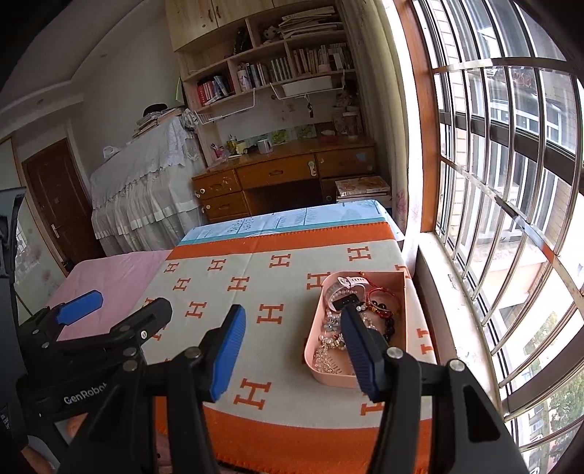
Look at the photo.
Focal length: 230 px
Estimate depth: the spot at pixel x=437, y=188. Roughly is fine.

85 cm

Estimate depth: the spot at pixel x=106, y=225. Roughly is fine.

167 cm

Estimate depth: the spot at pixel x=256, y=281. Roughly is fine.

47 cm

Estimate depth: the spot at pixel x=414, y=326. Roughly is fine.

29 cm

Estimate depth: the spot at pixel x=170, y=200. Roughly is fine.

139 cm

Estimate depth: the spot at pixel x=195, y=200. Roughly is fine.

151 cm

